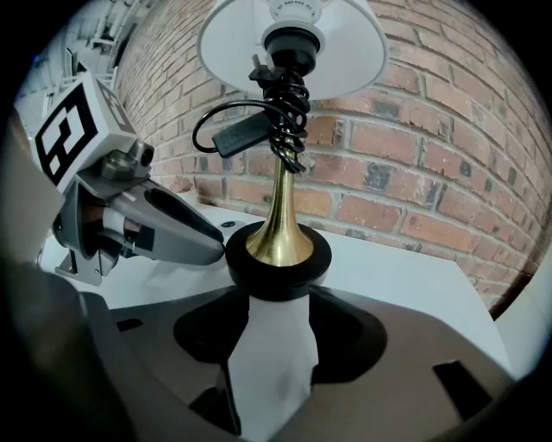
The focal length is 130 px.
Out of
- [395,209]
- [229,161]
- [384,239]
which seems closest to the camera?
[395,209]

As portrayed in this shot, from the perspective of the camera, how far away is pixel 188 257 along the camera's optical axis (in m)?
0.091

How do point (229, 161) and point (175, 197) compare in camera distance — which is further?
point (229, 161)

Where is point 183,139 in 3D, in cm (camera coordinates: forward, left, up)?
(29.1, 27.0, 23.6)

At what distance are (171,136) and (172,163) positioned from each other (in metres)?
0.089

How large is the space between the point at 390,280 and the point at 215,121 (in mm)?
432

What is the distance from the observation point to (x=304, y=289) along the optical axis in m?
0.116

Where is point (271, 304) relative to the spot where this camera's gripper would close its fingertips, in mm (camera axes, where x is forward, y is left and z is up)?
(7, -1, -27)

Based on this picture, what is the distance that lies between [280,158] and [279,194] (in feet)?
0.109

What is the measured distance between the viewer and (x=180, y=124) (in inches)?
10.82

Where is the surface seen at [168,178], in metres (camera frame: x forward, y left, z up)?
(0.388, 0.401, 0.159)

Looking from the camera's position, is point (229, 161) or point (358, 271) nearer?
point (358, 271)

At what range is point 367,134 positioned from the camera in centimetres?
15.1

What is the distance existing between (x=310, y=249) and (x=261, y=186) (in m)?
0.174

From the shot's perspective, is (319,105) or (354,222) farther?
(354,222)

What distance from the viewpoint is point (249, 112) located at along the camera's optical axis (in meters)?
0.203

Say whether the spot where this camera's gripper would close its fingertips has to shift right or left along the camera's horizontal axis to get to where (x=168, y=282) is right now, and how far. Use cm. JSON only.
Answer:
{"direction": "left", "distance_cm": 12.1}

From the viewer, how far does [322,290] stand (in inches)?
3.42

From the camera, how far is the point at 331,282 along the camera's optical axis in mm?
137

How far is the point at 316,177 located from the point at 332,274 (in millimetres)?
152

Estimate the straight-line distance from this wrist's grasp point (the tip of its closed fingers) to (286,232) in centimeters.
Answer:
4.9

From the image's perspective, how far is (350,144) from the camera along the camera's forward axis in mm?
168

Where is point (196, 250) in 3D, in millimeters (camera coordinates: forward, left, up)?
(93, 65, -24)

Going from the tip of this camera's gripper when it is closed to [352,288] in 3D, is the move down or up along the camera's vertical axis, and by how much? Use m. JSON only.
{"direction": "down", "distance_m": 0.024}

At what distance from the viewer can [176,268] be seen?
13.9cm

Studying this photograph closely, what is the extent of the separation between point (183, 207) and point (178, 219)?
0.152 ft

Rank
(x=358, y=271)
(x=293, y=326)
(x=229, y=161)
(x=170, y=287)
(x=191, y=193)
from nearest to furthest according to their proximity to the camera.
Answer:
(x=293, y=326)
(x=170, y=287)
(x=358, y=271)
(x=229, y=161)
(x=191, y=193)
